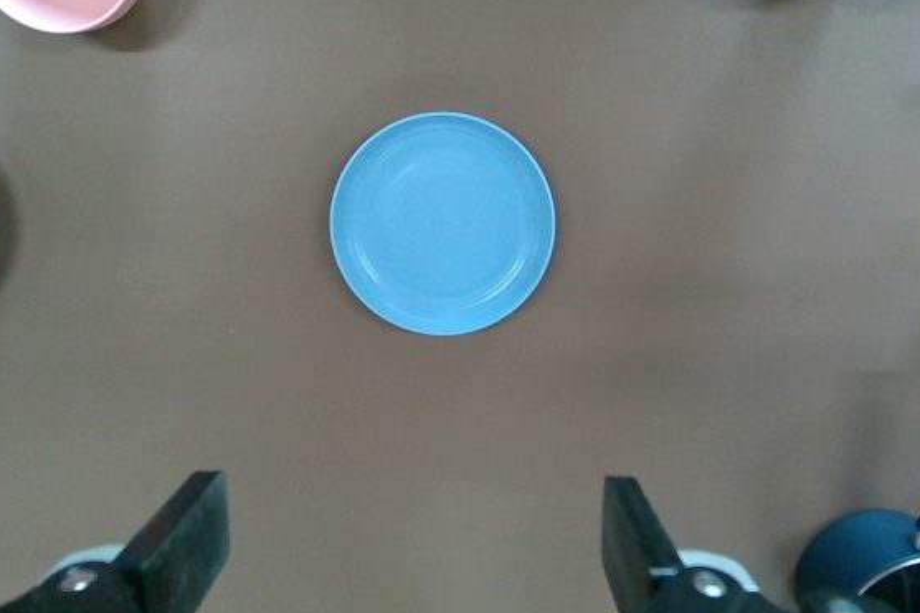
Prompt: fingertips to the blue plate at 443,207 under 20 inches?
Response: Yes

